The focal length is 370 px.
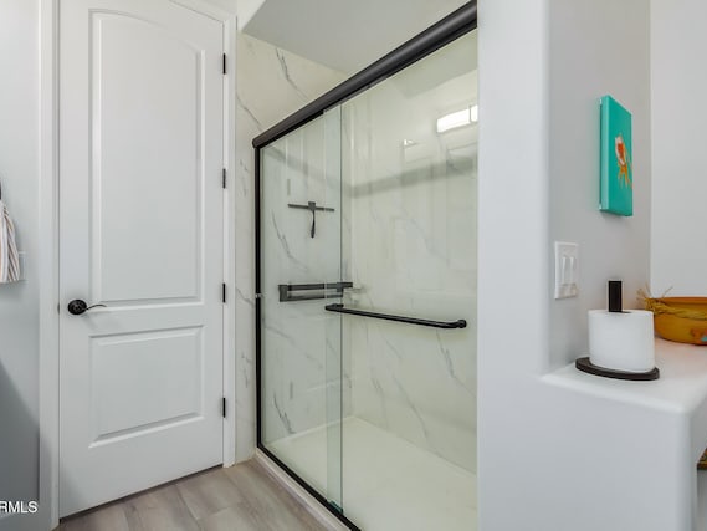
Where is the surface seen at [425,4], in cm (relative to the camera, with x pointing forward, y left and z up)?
(201, -39, 140)

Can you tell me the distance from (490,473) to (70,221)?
194 centimetres

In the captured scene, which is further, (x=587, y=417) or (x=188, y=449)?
(x=188, y=449)

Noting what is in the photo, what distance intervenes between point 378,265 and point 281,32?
1.49 meters

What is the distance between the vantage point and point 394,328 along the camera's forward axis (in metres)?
2.32

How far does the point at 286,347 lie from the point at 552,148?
173 cm

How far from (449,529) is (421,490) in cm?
27

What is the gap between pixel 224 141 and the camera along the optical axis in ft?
6.98

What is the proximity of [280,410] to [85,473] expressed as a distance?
0.95 meters

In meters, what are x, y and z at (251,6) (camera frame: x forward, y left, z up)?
(2.04, 0.56, 1.43)

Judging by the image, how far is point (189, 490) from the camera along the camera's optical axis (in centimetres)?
189

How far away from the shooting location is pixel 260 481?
6.49 feet

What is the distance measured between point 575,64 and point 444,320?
1.24 m

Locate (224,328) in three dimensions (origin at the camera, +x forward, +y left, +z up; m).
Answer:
(2.14, 0.75, -0.37)

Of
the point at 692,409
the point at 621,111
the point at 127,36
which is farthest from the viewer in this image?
the point at 127,36

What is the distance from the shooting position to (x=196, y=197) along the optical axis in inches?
79.9

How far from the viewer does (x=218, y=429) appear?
6.89ft

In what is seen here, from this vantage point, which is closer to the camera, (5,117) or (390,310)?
(5,117)

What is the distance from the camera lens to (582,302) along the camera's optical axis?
1041 millimetres

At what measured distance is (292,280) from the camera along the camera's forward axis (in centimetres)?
215

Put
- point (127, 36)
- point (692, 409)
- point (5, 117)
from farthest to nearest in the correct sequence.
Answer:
point (127, 36) → point (5, 117) → point (692, 409)

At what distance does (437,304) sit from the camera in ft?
6.44
